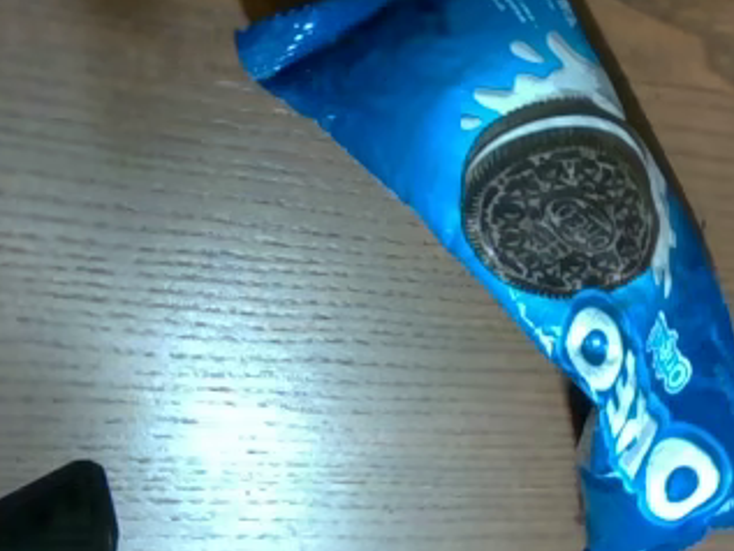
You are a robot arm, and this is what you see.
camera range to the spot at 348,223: 17.4 centimeters
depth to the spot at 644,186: 14.8 centimeters
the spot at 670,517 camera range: 18.2 centimeters
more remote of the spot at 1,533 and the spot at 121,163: the spot at 121,163
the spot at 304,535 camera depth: 21.0 centimeters
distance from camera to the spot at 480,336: 19.3 centimeters
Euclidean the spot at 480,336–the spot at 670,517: 6.5 centimeters
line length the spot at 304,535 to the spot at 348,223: 9.0 centimeters
